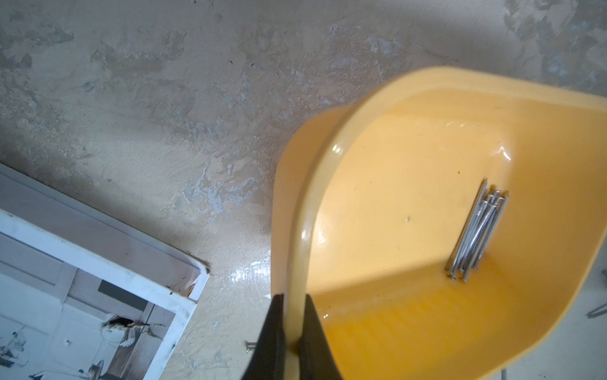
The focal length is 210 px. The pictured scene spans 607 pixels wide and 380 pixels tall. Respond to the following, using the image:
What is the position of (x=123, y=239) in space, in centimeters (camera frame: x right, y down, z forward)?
(-13.8, 4.1, 17.1)

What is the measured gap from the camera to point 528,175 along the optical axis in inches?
7.54

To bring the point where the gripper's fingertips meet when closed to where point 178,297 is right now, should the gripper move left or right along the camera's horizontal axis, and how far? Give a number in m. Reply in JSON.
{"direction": "left", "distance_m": 0.083}

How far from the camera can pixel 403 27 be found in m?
0.176

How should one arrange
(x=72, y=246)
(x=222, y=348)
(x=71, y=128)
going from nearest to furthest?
(x=72, y=246) → (x=71, y=128) → (x=222, y=348)

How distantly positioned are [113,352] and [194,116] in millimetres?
176

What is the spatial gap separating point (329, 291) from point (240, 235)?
88 mm

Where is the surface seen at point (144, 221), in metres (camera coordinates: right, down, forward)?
(-0.129, 0.029, 0.182)

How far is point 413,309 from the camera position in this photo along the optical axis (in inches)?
7.09

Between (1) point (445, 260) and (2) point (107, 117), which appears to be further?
(1) point (445, 260)

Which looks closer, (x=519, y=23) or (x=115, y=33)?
(x=115, y=33)

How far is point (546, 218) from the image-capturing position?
182mm

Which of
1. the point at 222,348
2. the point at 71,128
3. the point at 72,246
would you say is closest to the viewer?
the point at 72,246

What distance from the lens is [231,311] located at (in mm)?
203

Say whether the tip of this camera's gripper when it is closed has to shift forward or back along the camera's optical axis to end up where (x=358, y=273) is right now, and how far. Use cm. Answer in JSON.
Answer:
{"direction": "forward", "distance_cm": 8.5}

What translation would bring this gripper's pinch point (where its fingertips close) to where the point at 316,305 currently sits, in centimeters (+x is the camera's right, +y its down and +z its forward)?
(1.6, 3.6, 6.7)

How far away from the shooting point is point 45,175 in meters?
0.170

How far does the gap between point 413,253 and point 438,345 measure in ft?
0.212

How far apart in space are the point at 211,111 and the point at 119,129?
7.4 cm

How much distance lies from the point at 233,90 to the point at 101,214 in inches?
5.73

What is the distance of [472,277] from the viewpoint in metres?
0.209

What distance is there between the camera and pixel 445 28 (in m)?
0.178

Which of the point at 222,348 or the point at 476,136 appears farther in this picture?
the point at 222,348

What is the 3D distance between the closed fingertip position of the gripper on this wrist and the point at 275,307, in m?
0.015

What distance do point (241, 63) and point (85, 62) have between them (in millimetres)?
117

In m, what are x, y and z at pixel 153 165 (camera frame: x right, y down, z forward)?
(-0.118, -0.015, 0.176)

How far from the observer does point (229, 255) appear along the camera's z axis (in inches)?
7.64
